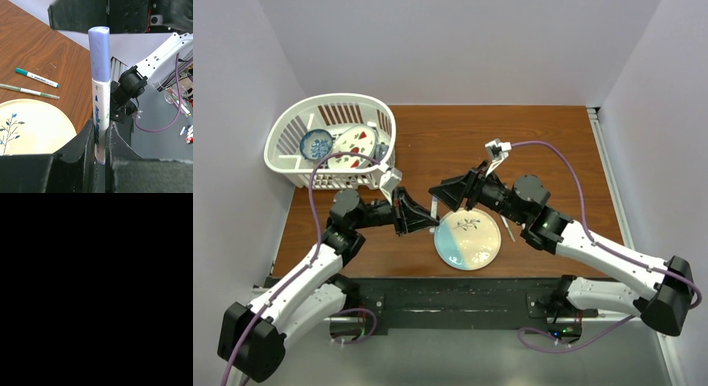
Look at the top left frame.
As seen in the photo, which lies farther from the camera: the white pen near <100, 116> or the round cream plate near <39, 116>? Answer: the round cream plate
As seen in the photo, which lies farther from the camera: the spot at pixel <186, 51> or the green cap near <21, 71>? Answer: the spot at pixel <186, 51>
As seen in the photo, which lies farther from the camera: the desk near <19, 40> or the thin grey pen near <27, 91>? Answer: the desk
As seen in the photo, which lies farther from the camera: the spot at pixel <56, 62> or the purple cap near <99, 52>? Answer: the spot at pixel <56, 62>
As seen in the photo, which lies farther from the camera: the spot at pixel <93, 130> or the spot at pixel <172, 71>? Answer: the spot at pixel <172, 71>
